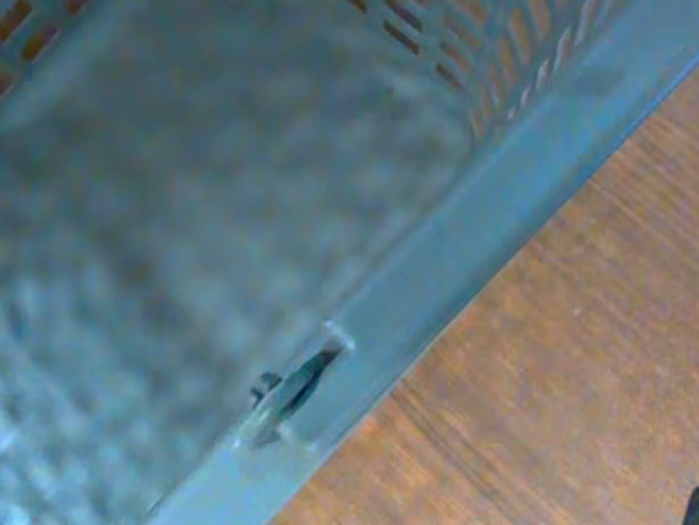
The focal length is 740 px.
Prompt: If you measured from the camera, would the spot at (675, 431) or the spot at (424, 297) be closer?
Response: The spot at (424, 297) sits closer.

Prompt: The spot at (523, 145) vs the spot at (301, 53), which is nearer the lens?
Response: The spot at (523, 145) sits closer.

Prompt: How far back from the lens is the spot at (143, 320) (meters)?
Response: The camera is 0.392 m from the spot at (143, 320).

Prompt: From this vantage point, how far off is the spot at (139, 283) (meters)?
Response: Looks like 0.395 m.

